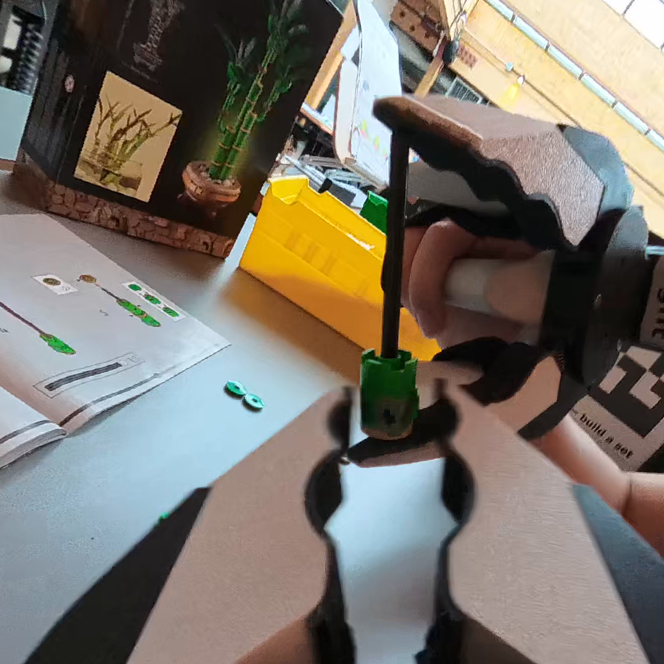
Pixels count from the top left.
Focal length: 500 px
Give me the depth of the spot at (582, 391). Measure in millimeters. I'd say 209 mm.
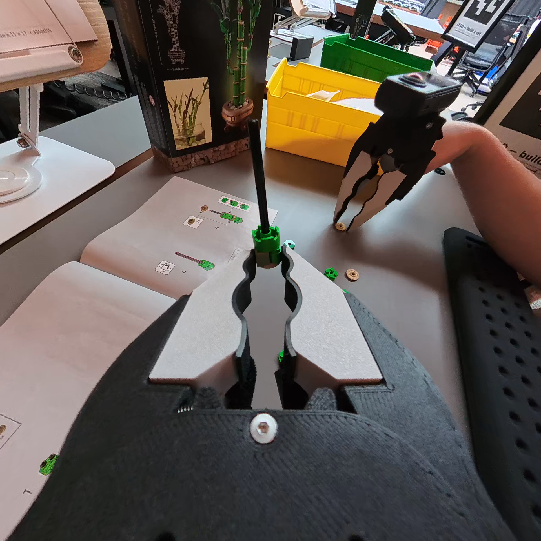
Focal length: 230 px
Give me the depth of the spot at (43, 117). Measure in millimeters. I'd say 1583 mm.
